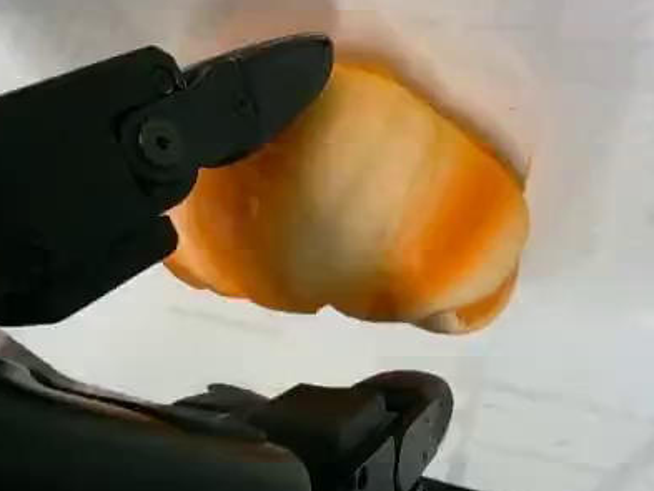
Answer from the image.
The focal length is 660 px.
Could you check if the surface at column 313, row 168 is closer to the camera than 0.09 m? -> No
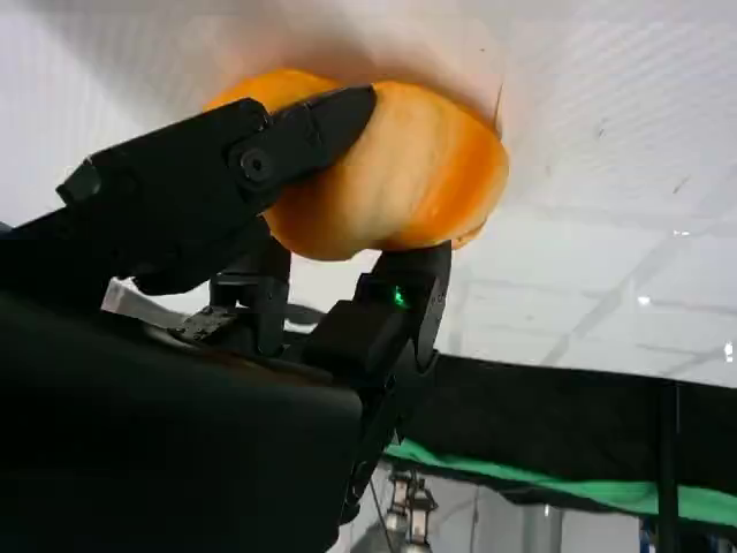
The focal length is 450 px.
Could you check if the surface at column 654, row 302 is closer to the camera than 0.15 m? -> No
